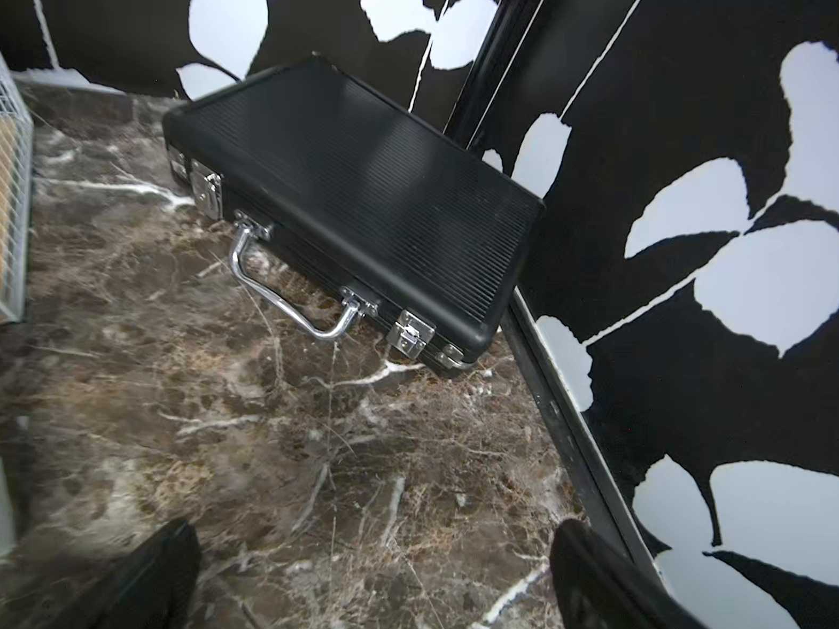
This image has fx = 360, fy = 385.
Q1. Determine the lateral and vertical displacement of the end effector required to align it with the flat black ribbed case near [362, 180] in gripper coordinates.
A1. left 0.9 centimetres and up 5.6 centimetres

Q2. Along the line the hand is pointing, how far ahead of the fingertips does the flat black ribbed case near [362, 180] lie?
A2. 26.0 centimetres

